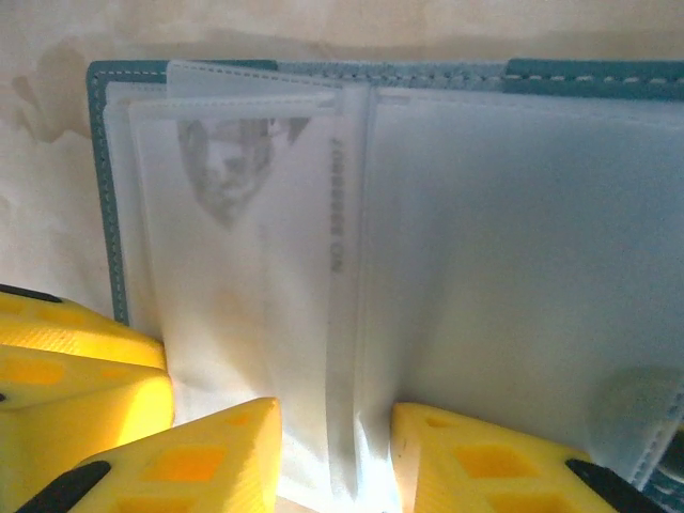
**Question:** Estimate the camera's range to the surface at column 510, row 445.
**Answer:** About 7.0 centimetres

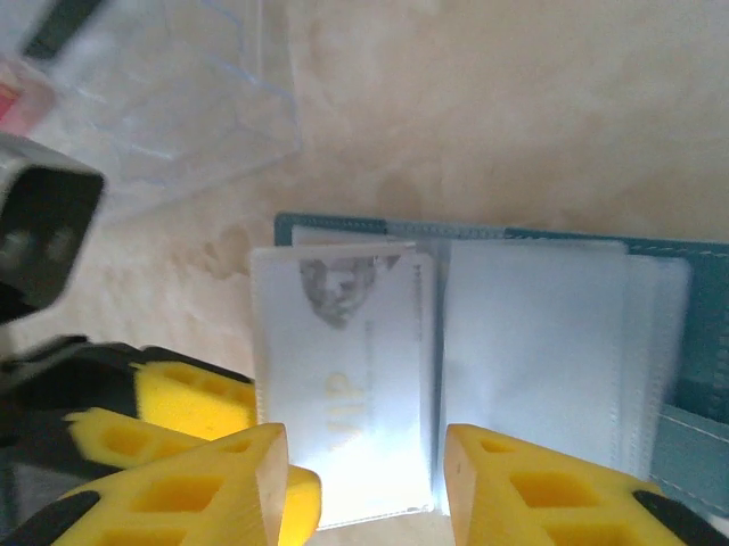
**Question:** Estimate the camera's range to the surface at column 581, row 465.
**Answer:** About 7.1 centimetres

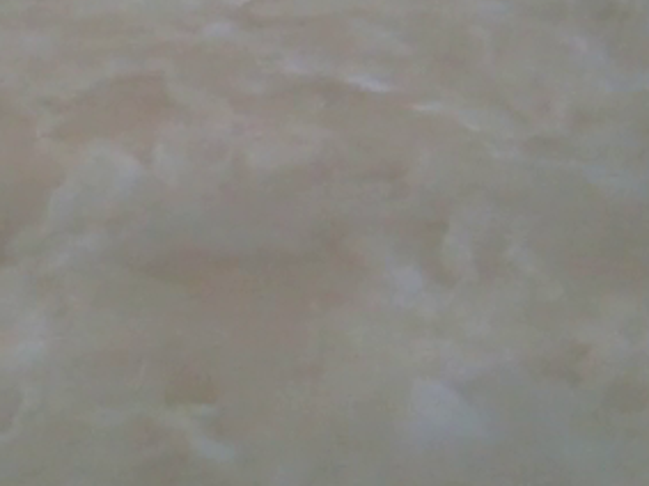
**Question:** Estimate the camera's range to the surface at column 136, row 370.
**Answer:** About 19.7 centimetres

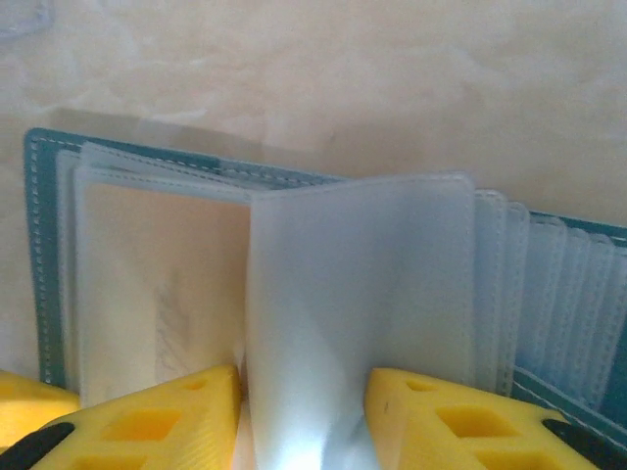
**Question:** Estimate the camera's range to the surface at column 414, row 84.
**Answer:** About 8.2 centimetres

